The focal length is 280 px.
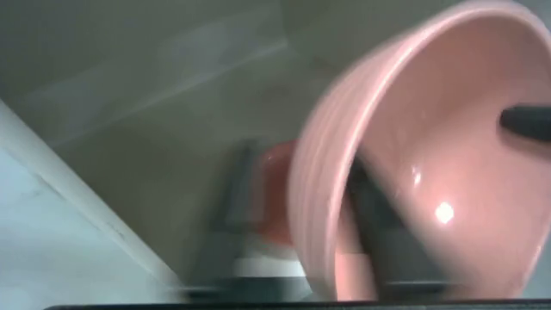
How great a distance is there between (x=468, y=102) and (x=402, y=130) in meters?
0.035

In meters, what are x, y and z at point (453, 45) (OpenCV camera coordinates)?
(0.076, -0.049, 0.119)

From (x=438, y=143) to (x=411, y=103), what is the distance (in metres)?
0.032

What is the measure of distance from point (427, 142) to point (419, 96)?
0.030m

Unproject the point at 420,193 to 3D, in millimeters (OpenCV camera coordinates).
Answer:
(83, 19, 161)

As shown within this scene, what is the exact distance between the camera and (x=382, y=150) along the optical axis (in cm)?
15.0

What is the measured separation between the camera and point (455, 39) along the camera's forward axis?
11.6 cm

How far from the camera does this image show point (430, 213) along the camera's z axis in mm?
160

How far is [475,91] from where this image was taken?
0.138 meters

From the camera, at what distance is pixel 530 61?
0.121 meters

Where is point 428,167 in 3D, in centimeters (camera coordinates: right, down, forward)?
(8.7, 0.4, 15.9)

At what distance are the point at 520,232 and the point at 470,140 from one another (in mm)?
53

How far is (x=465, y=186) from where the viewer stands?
0.512 ft

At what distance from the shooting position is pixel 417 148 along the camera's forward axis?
0.512 feet

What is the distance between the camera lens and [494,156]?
15.0 centimetres

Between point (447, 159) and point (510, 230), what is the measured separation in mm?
47

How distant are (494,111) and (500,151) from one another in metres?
0.023

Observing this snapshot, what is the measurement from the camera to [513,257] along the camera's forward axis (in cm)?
14.4
